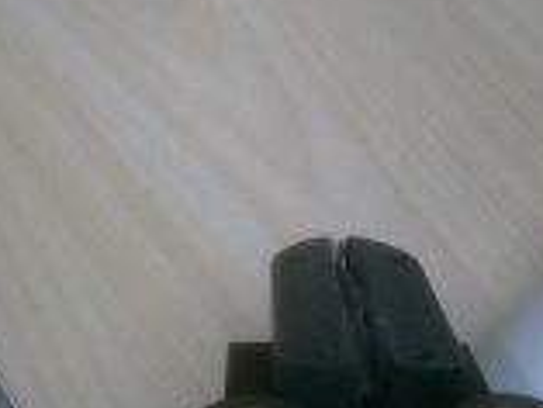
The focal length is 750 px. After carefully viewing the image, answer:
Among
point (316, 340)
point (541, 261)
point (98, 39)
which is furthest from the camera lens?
point (98, 39)

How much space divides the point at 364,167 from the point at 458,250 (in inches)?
0.87

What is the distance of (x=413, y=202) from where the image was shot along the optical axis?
0.436ft

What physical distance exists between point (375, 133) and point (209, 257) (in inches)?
1.51

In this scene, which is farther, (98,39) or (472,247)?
(98,39)

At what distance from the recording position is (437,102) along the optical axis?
142 millimetres

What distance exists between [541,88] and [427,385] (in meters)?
0.086

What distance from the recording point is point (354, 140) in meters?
0.139

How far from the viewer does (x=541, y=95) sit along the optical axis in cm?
14.2

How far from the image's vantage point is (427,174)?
135mm

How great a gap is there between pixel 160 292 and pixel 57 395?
24 millimetres

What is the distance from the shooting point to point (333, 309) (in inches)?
3.37

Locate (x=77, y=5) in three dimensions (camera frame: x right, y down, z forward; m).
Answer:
(-0.039, -0.040, 0.153)

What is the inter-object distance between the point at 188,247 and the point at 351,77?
45 mm

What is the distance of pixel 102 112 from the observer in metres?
0.142

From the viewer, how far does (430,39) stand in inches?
5.81

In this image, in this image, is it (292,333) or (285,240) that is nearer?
(292,333)

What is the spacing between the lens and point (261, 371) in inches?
3.30

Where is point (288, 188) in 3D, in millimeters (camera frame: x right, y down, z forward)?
(3, -3, 134)

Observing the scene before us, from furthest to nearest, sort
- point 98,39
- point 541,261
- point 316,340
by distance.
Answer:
point 98,39
point 541,261
point 316,340

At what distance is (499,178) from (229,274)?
2.01 inches

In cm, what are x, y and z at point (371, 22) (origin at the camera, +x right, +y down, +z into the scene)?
(2.0, -3.5, 14.9)

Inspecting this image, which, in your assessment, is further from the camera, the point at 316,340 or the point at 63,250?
the point at 63,250
